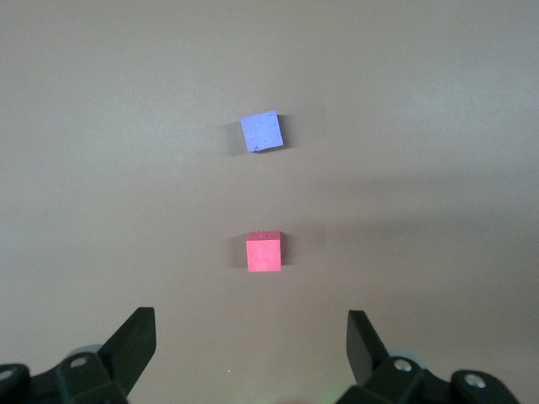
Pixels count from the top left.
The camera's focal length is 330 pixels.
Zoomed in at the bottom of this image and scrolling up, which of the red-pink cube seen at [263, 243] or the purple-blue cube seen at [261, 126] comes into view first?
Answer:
the red-pink cube
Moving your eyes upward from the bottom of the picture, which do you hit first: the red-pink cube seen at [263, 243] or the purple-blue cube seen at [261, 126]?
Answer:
the red-pink cube
